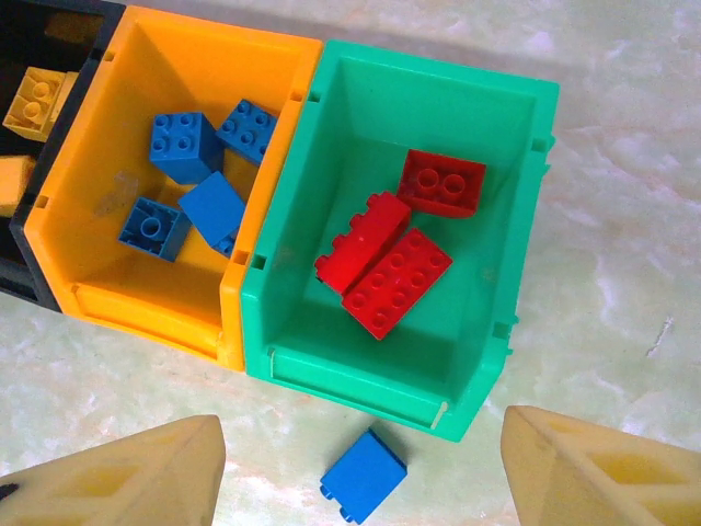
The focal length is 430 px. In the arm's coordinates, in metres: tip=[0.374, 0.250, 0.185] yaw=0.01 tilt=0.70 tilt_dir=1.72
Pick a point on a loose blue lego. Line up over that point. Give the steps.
Loose blue lego: at (365, 475)
Going straight down, the gripper lands at: (390, 399)
Error right in the image ≈ -0.016 m
Error up in the image ≈ -0.041 m
Image right, in the arm's axes = (cos(yaw), sin(yaw)) = (cos(0.01), sin(0.01)) = (1.000, 0.010)
Image up, in the arm's axes = (-sin(yaw), cos(yaw)) = (-0.010, 1.000)
Move = error right * image right + error up * image up = -0.016 * (1.000, 0.010) + (-0.041) * (-0.010, 1.000) = (-0.016, -0.041) m
New position = tip + move = (0.374, 0.250) + (-0.016, -0.041) = (0.358, 0.209) m
Distance to move = sqrt((-0.016)^2 + (-0.041)^2) = 0.044 m
Lined up before moving (within 0.02 m)? 0.044 >= 0.02, so no
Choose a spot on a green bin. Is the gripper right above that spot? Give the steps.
Green bin: at (351, 373)
Going straight down, the gripper lands at: (390, 399)
Error right in the image ≈ -0.019 m
Error up in the image ≈ 0.014 m
Image right, in the arm's axes = (cos(yaw), sin(yaw)) = (cos(0.01), sin(0.01)) = (1.000, 0.010)
Image up, in the arm's axes = (-sin(yaw), cos(yaw)) = (-0.010, 1.000)
Move = error right * image right + error up * image up = -0.019 * (1.000, 0.010) + 0.014 * (-0.010, 1.000) = (-0.019, 0.014) m
New position = tip + move = (0.374, 0.250) + (-0.019, 0.014) = (0.355, 0.264) m
Distance to move = sqrt((-0.019)^2 + 0.014^2) = 0.024 m
Lined up (within 0.02 m)? 0.024 >= 0.02, so no
